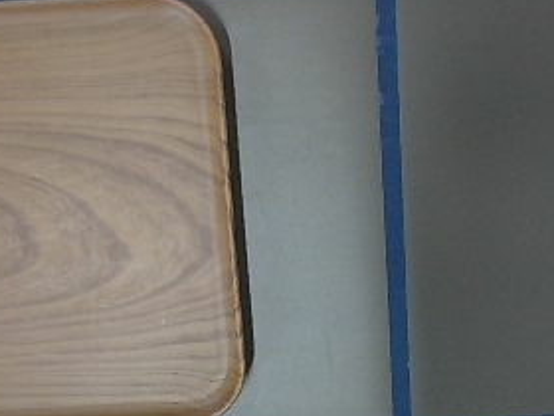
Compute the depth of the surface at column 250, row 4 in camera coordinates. approximately 455 mm
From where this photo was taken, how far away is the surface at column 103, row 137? approximately 472 mm
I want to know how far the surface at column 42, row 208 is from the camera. approximately 481 mm
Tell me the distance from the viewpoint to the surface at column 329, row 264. approximately 477 mm
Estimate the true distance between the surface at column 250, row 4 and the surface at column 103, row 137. approximately 99 mm
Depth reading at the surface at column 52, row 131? approximately 473 mm
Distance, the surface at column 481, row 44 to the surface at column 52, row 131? approximately 219 mm
